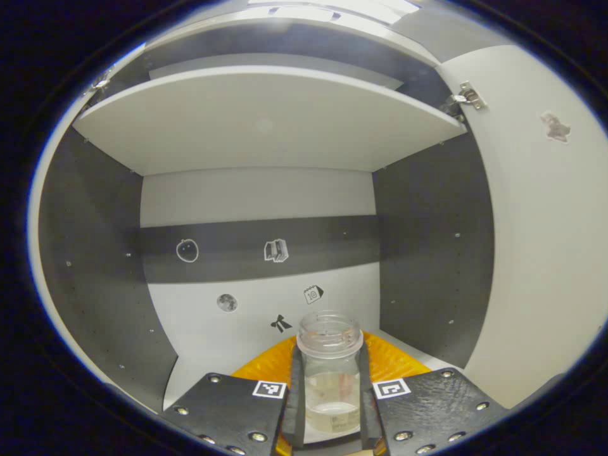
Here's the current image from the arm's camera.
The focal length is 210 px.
> Give me the range from the camera to the spot at (x=287, y=103).
A. 2.4 cm B. 9.1 cm C. 17.6 cm D. 4.7 cm
C
> Guess how far the spot at (x=456, y=321) is from the lens.
A. 43.6 cm B. 88.2 cm C. 21.6 cm
C
> need distance the spot at (x=169, y=211) to the spot at (x=433, y=168)
A. 76.3 cm B. 18.8 cm C. 47.9 cm D. 30.0 cm
C
> Who's closer to the camera, the spot at (x=433, y=168) or the spot at (x=345, y=198)?
A. the spot at (x=433, y=168) B. the spot at (x=345, y=198)
A
> How much further away from here is the spot at (x=169, y=211) than the spot at (x=472, y=164)?
A. 7.8 cm B. 22.2 cm C. 4.6 cm D. 13.1 cm
D
> Range to the spot at (x=254, y=137)?
A. 11.3 cm B. 25.0 cm C. 7.5 cm D. 16.8 cm
B
